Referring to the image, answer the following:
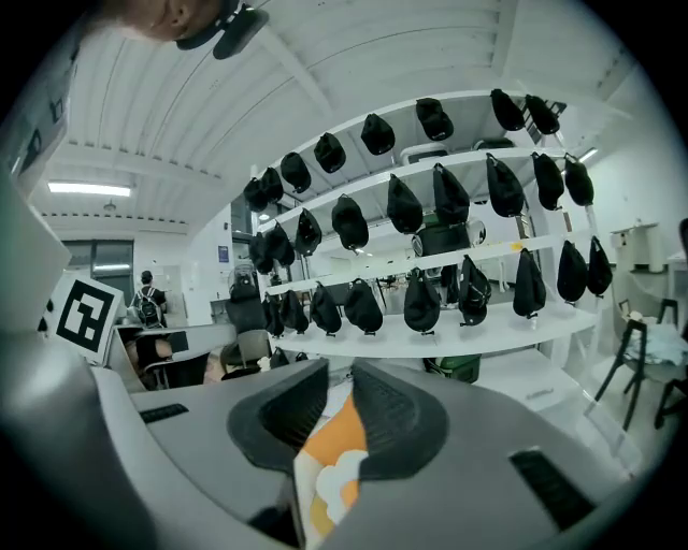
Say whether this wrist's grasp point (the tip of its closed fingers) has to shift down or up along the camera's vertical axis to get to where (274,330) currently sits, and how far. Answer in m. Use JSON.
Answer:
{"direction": "down", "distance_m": 0.259}

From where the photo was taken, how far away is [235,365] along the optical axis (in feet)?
4.16

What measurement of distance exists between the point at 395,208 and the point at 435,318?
45.8cm

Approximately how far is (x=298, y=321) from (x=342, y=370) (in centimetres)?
62.2

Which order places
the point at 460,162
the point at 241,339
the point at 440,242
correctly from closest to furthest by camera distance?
the point at 460,162, the point at 440,242, the point at 241,339

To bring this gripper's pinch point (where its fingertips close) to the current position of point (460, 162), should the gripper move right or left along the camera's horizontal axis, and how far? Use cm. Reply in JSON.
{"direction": "right", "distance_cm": 52.8}

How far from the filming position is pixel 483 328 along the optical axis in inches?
25.10

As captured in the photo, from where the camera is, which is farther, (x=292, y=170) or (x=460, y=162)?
(x=292, y=170)

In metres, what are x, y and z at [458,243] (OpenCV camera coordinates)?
(0.608, -0.189, 0.708)

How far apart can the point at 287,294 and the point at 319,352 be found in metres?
0.38

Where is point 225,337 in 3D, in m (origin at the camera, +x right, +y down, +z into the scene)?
(-0.130, 0.065, 0.158)

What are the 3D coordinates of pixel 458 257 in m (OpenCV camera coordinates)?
(0.480, -0.093, 0.565)

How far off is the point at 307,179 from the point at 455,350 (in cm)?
113.5

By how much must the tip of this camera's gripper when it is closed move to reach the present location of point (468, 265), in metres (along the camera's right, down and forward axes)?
(0.496, -0.108, 0.414)

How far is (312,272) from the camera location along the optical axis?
1592 mm

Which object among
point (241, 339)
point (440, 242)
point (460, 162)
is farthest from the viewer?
point (241, 339)

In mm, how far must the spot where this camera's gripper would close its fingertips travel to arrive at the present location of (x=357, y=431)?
730

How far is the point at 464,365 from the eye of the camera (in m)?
0.76

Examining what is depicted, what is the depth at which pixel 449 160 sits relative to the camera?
1.728ft

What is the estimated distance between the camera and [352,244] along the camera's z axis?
0.74 m

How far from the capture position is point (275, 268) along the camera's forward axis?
1.05 meters

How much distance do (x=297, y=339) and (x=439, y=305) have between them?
852 millimetres

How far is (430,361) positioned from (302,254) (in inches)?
42.13

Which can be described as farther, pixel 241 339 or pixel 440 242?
pixel 241 339

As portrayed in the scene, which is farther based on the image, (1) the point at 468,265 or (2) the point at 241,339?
(2) the point at 241,339

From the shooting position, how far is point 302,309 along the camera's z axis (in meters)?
0.88

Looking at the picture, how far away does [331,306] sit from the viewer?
0.78m
